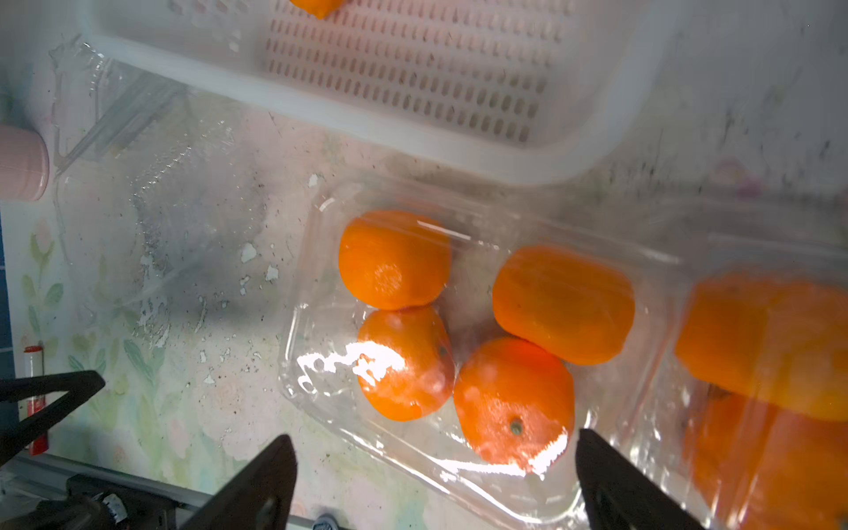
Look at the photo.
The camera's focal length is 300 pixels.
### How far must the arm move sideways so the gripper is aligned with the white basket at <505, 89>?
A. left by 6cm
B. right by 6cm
B. right by 6cm

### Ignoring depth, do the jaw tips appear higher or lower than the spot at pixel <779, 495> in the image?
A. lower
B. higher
B. higher

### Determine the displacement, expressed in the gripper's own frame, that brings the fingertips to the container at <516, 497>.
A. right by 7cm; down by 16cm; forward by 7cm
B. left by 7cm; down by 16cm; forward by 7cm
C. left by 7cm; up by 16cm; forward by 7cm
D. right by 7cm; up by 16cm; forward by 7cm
A. right by 7cm; down by 16cm; forward by 7cm

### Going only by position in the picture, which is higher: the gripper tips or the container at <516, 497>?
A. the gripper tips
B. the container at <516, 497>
A. the gripper tips

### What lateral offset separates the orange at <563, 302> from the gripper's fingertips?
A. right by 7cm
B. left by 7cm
A. right by 7cm

